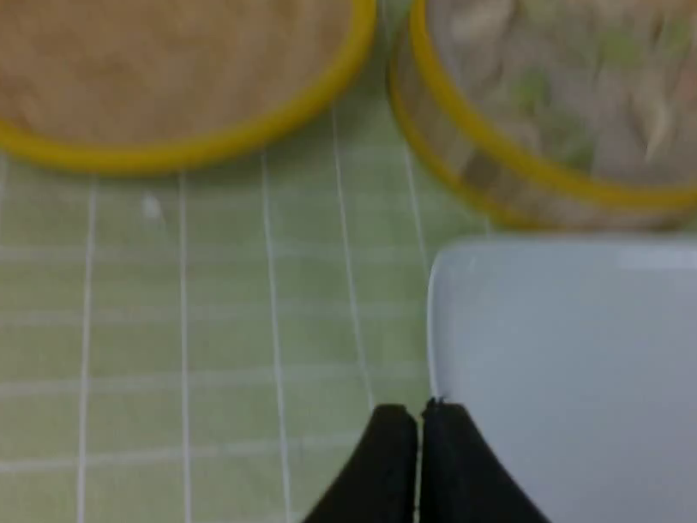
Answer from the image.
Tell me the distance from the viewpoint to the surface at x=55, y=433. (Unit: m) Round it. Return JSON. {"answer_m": 0.38}
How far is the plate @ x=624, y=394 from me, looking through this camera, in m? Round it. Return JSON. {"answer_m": 0.45}
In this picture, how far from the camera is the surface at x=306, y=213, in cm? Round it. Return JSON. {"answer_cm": 47}
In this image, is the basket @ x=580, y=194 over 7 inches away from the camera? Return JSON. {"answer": true}
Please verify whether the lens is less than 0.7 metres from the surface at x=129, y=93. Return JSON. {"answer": true}
